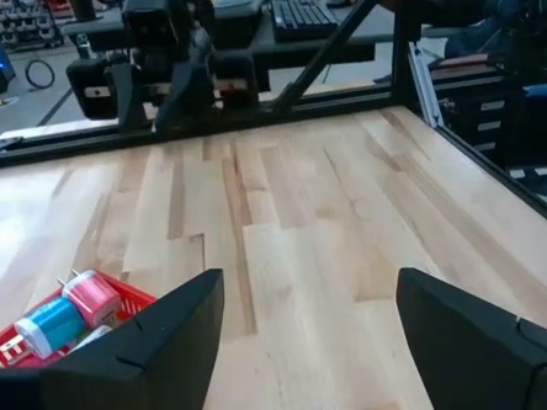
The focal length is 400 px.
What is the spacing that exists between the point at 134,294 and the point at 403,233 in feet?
0.893

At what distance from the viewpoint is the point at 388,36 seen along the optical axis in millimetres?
897

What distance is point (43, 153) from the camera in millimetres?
667

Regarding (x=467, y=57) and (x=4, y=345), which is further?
(x=467, y=57)

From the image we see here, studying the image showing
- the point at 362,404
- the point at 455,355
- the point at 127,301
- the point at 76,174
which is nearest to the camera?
the point at 455,355

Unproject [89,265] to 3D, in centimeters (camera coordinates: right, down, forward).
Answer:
(-19.8, 6.5, 42.8)

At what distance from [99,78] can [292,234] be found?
25.6 cm

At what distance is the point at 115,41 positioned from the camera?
978mm

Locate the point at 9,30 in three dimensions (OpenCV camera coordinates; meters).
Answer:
(-3.104, -2.053, 4.709)

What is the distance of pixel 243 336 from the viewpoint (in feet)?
1.078

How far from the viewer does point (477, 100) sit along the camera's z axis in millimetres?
719

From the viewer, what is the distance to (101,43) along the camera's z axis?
0.984 m

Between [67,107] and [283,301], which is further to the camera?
[67,107]

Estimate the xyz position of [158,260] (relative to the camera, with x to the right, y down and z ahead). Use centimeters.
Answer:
(-12.3, 5.9, 42.4)

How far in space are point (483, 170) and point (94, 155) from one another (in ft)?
1.940

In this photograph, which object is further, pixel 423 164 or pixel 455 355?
pixel 423 164

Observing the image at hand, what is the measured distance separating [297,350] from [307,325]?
1.00 inches

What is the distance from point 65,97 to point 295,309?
13.370 feet

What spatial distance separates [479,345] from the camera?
0.227 ft

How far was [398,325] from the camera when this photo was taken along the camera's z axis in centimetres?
32.2

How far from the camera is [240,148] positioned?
0.635m

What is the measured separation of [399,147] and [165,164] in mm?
352

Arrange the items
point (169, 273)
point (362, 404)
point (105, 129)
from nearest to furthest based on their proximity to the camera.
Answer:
point (362, 404) → point (169, 273) → point (105, 129)
